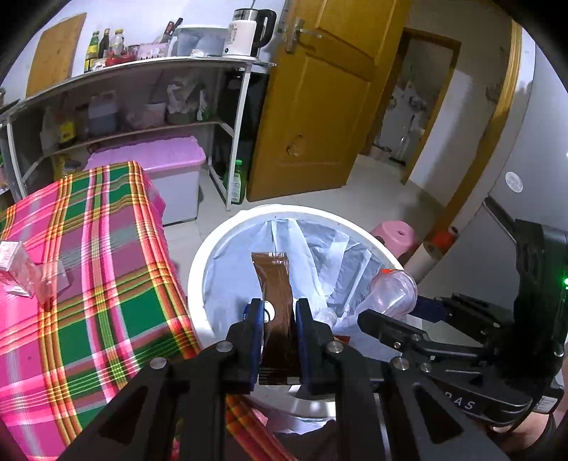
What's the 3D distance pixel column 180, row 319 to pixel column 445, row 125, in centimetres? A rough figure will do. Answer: About 256cm, straight-line.
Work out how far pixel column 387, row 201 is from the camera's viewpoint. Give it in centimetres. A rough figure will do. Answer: It's about 166cm away.
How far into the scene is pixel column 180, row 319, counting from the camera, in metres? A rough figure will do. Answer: The depth is 0.15m.
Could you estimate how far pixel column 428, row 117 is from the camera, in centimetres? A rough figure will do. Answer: Around 244cm.
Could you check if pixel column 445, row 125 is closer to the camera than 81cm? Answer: No.
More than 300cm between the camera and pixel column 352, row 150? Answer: No.
